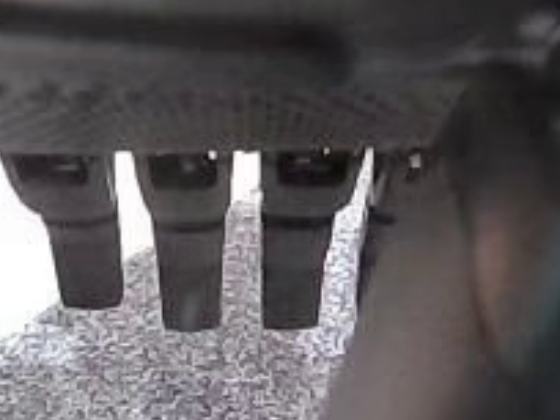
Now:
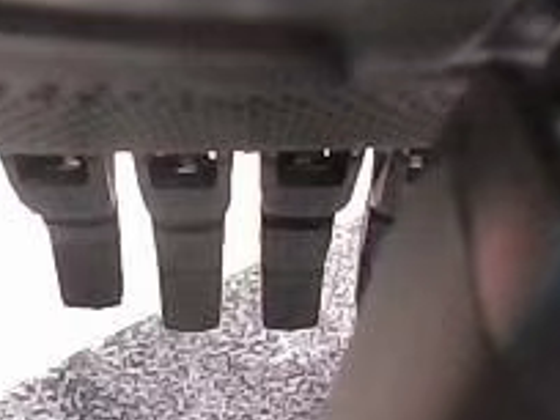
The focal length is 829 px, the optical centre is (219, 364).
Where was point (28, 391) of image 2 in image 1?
out of view
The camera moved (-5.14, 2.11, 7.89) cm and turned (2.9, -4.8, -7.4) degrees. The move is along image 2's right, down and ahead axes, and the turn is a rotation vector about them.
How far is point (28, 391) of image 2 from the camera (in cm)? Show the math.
Same point in image 1: out of view, so can't triangulate
Estimated depth: about 51.3 cm
